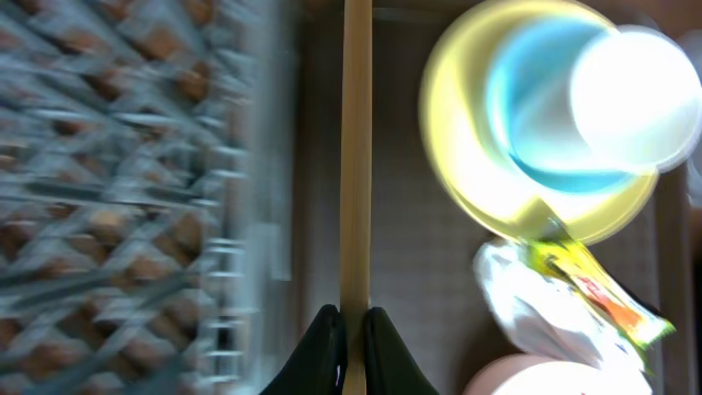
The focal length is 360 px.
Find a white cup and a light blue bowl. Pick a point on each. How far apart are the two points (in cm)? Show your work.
White cup: at (610, 119), depth ≈ 18.4 cm
Light blue bowl: at (538, 55), depth ≈ 23.7 cm
Difference across the image ≈ 5.6 cm
Depth difference = 23.7 - 18.4 = 5.3 cm
Total distance = √(difference across the image² + depth difference²) = √(5.6² + 5.3²) = 7.7 cm
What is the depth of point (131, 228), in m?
0.24
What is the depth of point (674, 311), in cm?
26.7
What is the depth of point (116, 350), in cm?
23.1
